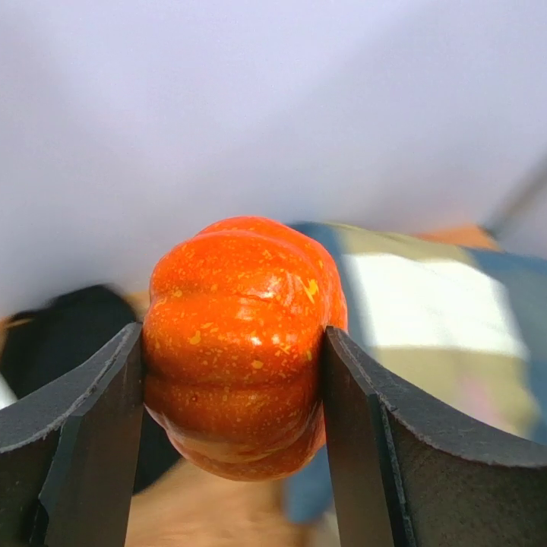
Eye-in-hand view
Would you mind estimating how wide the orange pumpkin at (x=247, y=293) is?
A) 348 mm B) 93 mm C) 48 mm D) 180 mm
C

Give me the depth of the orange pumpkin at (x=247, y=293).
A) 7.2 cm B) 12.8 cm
B

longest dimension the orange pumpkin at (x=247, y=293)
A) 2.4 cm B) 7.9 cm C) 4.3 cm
B

